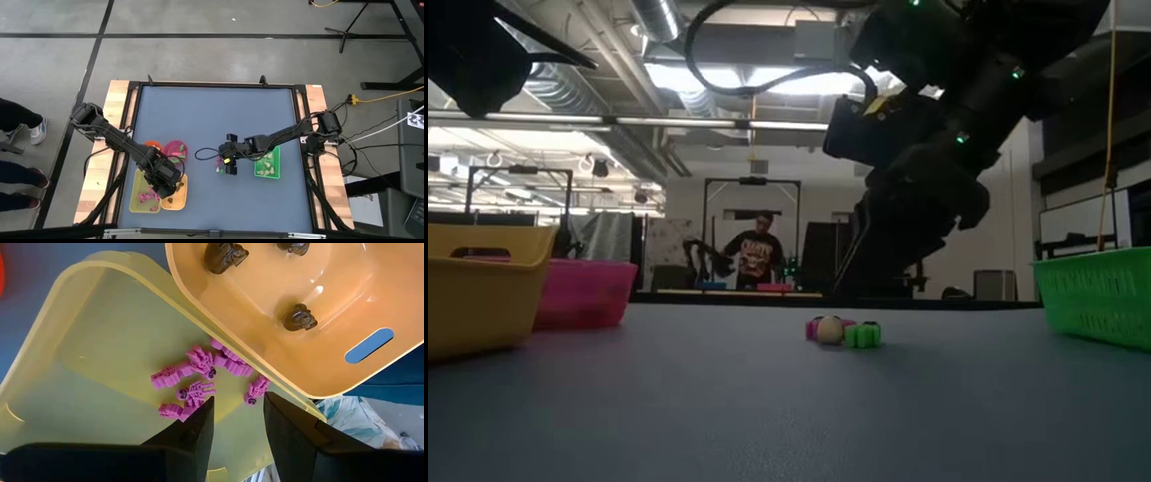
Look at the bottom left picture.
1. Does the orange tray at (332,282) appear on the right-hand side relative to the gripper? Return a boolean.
True
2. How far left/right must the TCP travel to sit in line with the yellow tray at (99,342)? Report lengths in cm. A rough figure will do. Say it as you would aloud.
Nine centimetres left
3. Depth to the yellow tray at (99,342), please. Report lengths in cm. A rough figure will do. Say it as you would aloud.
Sixteen centimetres
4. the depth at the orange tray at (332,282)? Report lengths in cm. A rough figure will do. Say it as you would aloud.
Sixteen centimetres
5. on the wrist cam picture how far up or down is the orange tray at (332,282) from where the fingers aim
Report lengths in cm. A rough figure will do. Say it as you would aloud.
Six centimetres up
